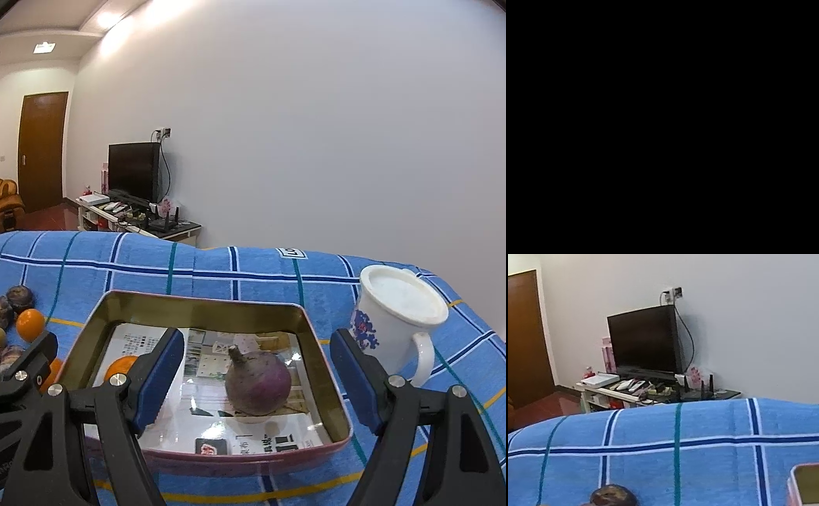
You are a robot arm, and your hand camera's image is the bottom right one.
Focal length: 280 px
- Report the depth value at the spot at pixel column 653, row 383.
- 1825 mm
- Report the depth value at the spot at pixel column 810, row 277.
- 1094 mm
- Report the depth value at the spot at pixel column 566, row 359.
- 3710 mm
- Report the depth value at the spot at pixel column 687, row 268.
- 1667 mm
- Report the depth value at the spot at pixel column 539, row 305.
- 4095 mm
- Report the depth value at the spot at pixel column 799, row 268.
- 1125 mm
